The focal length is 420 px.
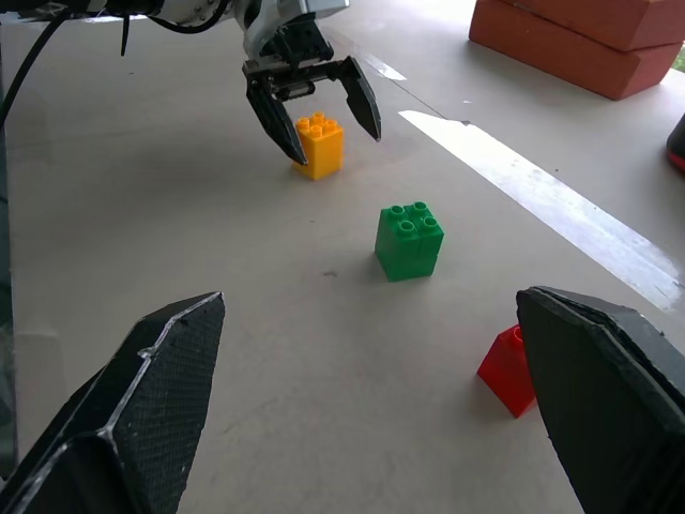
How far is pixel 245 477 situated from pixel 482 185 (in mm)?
280

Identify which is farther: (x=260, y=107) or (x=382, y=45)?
(x=382, y=45)

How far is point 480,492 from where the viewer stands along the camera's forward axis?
0.185 metres

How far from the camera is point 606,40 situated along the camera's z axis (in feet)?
1.547

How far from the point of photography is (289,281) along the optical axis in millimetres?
269

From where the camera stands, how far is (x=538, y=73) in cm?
53.0

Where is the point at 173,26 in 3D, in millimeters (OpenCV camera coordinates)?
(-133, -190, 344)

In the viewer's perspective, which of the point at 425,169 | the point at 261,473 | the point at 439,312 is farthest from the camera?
the point at 425,169

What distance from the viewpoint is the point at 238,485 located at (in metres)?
0.182

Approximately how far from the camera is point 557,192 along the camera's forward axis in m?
0.351

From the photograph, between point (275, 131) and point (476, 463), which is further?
point (275, 131)

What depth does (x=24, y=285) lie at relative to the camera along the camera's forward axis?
25.4cm

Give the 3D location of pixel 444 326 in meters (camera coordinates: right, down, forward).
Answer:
(0.064, 0.041, 0.249)

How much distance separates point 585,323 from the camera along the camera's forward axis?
7.3 centimetres

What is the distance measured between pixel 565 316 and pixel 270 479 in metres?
0.155

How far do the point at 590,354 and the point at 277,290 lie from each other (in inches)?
8.18

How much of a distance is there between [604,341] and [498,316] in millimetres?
196

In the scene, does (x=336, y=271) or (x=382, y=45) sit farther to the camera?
(x=382, y=45)

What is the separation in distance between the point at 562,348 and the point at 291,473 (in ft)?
0.484

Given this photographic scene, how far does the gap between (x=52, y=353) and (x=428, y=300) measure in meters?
0.213

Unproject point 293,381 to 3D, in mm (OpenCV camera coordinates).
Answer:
(-22, 65, 219)

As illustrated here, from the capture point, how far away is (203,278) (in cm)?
26.6

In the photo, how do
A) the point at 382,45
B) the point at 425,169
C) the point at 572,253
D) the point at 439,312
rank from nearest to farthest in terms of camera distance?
the point at 439,312, the point at 572,253, the point at 425,169, the point at 382,45
